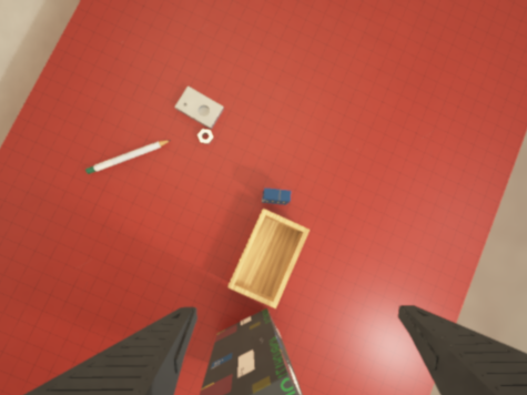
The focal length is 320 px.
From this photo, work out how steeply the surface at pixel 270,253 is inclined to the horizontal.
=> about 0°
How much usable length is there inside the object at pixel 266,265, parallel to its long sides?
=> about 105 millimeters
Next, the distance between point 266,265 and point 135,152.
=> about 254 millimeters
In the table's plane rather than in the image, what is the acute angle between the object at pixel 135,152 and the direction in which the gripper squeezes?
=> about 22°
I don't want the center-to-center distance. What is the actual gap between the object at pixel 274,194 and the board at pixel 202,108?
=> about 124 millimeters
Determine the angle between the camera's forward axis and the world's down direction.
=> about 8°
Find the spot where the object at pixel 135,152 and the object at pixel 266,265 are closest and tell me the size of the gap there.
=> about 172 millimeters
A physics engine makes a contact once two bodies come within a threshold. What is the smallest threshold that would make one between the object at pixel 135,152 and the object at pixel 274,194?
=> about 158 millimeters
